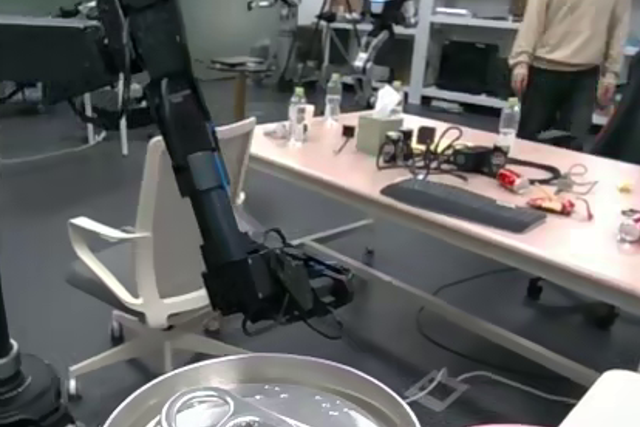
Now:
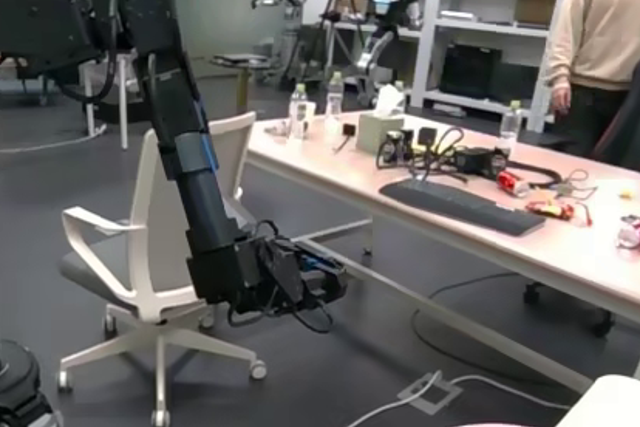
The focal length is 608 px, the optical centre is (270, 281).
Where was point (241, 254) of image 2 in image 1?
[254, 266]
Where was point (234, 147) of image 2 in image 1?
[235, 152]
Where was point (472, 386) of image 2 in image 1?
[478, 381]
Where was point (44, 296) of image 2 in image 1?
[50, 304]
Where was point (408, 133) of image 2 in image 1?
[408, 133]
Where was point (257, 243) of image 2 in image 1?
[268, 255]
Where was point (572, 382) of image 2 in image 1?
[577, 376]
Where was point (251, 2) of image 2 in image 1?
[246, 4]
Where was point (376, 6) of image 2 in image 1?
[371, 6]
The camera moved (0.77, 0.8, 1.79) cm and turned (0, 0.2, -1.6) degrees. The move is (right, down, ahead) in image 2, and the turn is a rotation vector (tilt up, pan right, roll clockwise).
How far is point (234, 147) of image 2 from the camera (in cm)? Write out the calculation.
Match in image 1: (235, 152)
Lens distortion: small
Corrected for the turn = (235, 152) rotated by (0, -0.2, 1.6) degrees = (236, 151)
Disparity in y = 151 - 147 = 4 px, too small to triangulate
Depth: about 179.5 cm
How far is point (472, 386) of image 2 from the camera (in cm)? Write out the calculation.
Match in image 1: (478, 381)
Lens distortion: small
Corrected for the turn = (478, 381) rotated by (0, -0.2, 1.6) degrees = (473, 387)
Disparity in x = 473 - 472 = 1 px, too small to triangulate
Depth: about 217.8 cm
